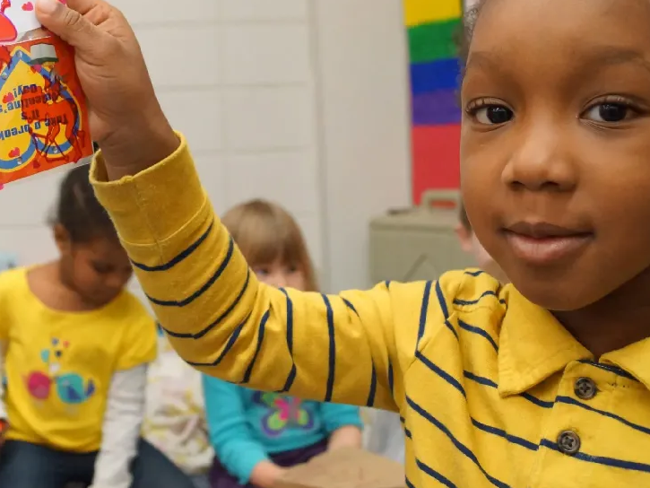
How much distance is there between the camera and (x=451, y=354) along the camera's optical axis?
62 centimetres

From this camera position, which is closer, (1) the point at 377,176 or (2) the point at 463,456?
(2) the point at 463,456

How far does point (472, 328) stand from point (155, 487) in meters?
0.97

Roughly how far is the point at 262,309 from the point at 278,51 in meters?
1.89

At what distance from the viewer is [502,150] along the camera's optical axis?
1.69 ft

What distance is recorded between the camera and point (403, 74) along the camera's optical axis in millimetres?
2411

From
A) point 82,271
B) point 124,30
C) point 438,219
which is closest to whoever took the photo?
point 124,30

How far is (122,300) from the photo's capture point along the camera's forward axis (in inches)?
57.8

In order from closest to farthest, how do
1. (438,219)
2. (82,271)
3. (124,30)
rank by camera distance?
(124,30), (82,271), (438,219)

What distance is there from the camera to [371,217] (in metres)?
2.45

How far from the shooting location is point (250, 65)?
2395mm

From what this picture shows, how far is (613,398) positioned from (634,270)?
0.09 m

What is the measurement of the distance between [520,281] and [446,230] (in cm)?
153

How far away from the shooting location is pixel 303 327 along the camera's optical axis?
2.08ft

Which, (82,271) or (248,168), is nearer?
(82,271)

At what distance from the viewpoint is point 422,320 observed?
650 mm

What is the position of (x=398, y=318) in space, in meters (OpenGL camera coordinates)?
(0.06, -0.06, -0.66)

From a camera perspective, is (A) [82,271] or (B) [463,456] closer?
(B) [463,456]

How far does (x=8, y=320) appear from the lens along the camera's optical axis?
1.43 meters

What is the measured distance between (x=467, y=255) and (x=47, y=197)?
121 centimetres

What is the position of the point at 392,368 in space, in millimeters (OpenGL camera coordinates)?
(55, -101, -668)

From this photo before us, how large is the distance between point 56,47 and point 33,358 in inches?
38.5

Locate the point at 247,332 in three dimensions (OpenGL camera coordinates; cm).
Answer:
(-6, -7, -61)
